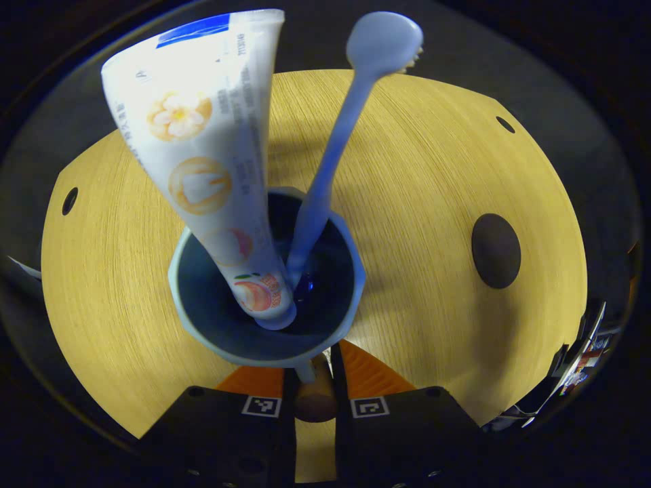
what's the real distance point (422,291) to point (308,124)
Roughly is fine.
~22cm

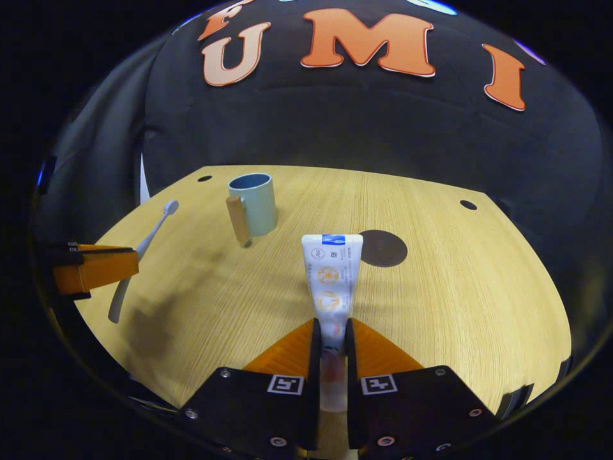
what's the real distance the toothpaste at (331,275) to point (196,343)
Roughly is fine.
~18cm

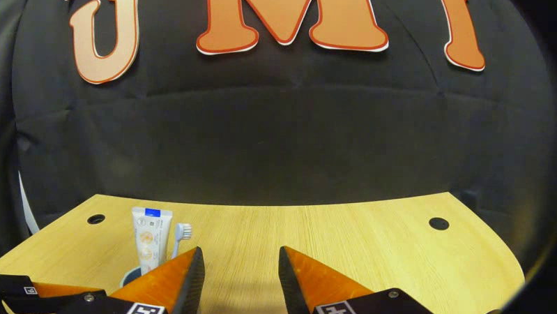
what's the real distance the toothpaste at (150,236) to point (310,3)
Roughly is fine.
~46cm

